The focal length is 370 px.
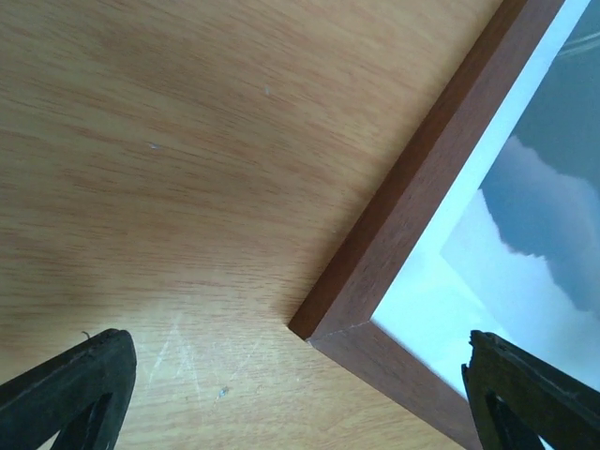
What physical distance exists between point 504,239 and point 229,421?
175mm

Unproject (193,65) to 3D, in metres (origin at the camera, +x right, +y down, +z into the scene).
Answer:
(-0.032, -0.049, 0.114)

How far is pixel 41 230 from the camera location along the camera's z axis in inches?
3.95

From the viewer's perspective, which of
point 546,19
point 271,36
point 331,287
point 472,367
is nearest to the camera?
point 472,367

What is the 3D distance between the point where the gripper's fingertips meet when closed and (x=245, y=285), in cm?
4.5

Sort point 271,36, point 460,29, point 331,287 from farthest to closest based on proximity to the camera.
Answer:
1. point 460,29
2. point 331,287
3. point 271,36

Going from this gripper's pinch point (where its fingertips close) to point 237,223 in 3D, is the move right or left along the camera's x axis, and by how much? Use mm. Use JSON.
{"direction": "left", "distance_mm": 22}

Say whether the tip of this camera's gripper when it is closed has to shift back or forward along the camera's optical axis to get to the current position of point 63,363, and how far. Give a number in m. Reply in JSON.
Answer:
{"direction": "back", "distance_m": 0.022}

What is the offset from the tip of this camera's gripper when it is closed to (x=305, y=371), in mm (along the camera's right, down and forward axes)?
(3, 29, 59)

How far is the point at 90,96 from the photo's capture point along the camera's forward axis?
102 mm

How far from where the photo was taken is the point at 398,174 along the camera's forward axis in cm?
16.0

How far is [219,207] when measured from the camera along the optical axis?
4.93 inches

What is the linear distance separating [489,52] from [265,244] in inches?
5.56

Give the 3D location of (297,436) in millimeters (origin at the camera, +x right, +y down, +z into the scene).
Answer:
(0, 92, 157)

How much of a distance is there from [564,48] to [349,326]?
20.4 cm

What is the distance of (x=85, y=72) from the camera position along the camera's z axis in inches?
3.95

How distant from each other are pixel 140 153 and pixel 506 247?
20.1 cm

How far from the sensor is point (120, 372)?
0.286 feet

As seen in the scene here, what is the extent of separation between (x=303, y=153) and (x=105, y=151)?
67 millimetres

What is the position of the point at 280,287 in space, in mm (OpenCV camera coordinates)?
(-6, 25, 142)

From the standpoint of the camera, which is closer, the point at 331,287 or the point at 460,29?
the point at 331,287

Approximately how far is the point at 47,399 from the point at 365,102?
5.44 inches

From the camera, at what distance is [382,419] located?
0.183 m

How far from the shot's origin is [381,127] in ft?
0.514

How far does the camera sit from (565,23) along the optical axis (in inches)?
8.17

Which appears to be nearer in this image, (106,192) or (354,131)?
(106,192)

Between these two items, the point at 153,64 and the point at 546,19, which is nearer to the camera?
the point at 153,64
